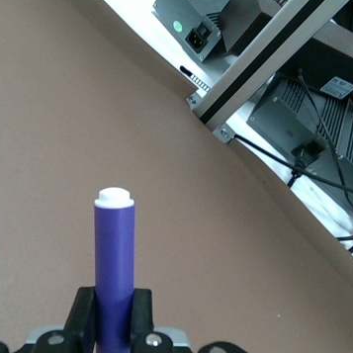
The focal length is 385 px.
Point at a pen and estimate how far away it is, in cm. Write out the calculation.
Position in the image: (113, 271)
Edge pixels: (95, 293), (133, 293)
Span in pixels = 133 - 95 = 38 px
Physical span ≈ 1.5 cm
Depth = focal length · physical span / span in pixels = 385 · 1.5 / 38 = 15.2 cm
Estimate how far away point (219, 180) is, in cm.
43.9
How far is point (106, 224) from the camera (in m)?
0.147
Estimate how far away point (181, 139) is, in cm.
44.5
